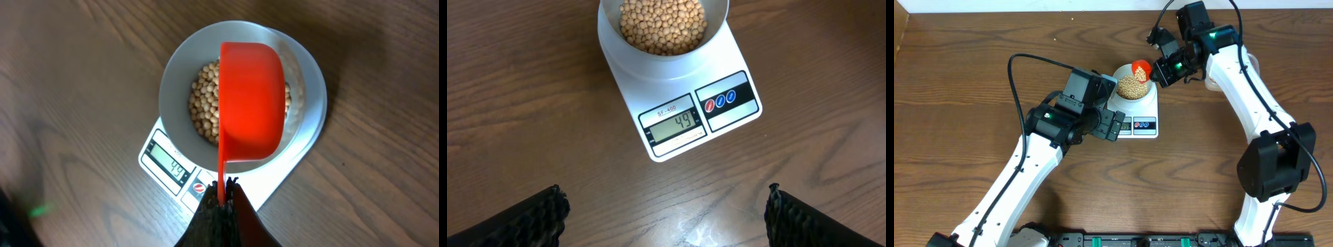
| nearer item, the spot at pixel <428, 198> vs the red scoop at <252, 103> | the red scoop at <252, 103> |
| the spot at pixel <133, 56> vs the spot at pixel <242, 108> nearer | the spot at pixel <242, 108> |
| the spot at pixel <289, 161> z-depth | 216 millimeters |
